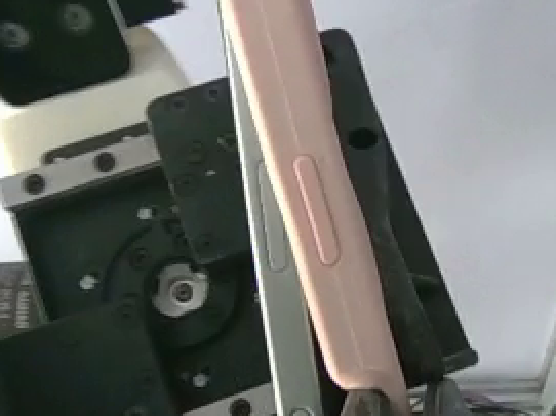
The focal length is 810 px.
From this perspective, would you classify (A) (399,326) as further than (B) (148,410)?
No

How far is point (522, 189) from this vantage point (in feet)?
2.35

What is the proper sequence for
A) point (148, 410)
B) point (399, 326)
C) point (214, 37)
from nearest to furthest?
point (399, 326), point (148, 410), point (214, 37)

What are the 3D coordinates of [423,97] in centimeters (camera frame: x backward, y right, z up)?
(-66.3, 12.1, 9.1)

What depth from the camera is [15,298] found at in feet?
0.96

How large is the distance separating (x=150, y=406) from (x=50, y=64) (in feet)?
0.34

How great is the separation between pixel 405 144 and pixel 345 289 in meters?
0.57

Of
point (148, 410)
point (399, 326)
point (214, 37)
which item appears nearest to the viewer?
point (399, 326)

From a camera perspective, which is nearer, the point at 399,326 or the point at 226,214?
the point at 399,326

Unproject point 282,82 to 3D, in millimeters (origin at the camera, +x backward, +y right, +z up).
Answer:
(-124, 1, 18)

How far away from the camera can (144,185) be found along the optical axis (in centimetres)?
24.3

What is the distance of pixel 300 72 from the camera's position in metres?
0.12

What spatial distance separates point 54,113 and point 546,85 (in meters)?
0.50

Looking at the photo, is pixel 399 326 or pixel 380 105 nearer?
pixel 399 326

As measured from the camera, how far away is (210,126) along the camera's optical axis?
0.23m

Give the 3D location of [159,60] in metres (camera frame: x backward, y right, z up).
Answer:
(-0.256, -0.034, 0.044)

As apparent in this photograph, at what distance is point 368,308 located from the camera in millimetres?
128

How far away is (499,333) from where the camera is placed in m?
0.82

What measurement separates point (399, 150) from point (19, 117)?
1.552 feet

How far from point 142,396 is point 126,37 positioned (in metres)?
0.11

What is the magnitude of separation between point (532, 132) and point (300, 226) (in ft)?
1.97

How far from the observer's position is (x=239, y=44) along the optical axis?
0.12 meters

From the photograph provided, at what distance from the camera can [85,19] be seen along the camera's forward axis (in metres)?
0.25
